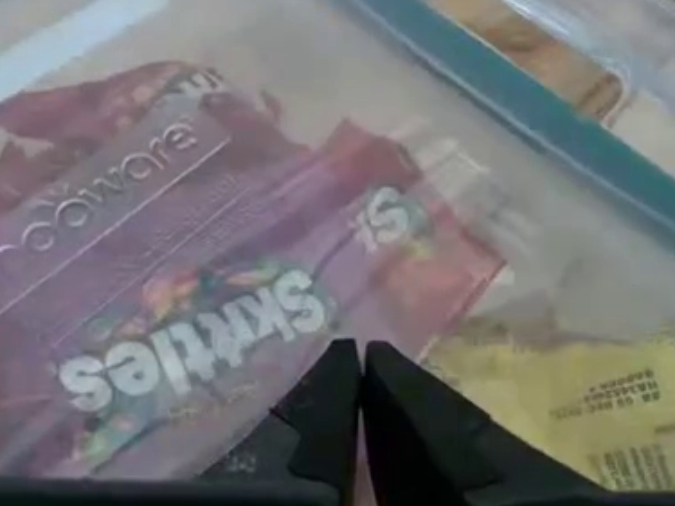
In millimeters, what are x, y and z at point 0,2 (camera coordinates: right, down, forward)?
(-124, -92, 206)

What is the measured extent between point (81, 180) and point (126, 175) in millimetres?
14

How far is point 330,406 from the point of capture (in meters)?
0.078

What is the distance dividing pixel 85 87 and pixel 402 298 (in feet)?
0.427

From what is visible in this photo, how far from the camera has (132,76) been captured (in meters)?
0.203

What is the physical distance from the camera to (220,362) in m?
0.165

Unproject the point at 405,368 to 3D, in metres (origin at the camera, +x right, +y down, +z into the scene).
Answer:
(0.011, 0.018, 0.093)

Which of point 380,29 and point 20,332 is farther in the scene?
point 380,29

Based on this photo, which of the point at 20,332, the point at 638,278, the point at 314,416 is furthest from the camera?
the point at 638,278

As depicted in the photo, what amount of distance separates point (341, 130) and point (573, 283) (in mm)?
94

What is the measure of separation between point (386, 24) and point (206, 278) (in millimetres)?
125

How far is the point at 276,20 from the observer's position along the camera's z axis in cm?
22.5

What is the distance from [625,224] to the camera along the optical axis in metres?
0.216

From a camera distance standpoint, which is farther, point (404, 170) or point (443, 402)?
point (404, 170)

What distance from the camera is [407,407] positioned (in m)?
0.077

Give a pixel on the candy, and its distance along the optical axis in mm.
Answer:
[180,310], 170 mm

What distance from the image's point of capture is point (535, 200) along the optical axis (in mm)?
211

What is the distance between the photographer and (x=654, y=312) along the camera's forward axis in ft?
0.664
